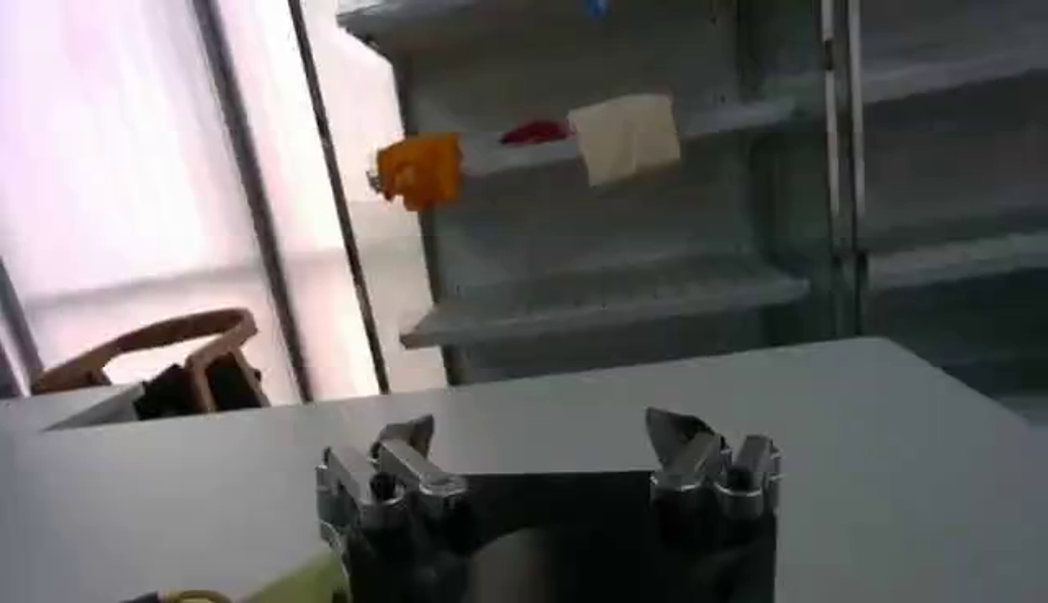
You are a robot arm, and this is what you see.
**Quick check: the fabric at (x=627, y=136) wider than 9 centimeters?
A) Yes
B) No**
A)

